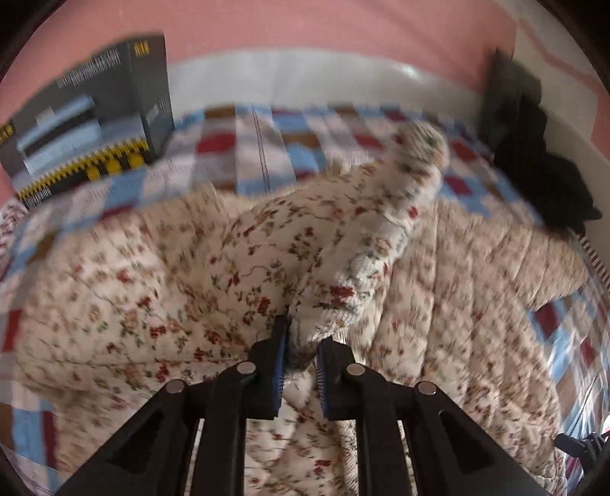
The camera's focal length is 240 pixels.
Given pixel [346, 354] and pixel [344, 425], return the one farther from the camera.
pixel [344, 425]
Which is nearer in depth, pixel [371, 128] or pixel [361, 159]?
pixel [361, 159]
what is distance of pixel [414, 248] to the camera
In cm, please. Number only.
22.1
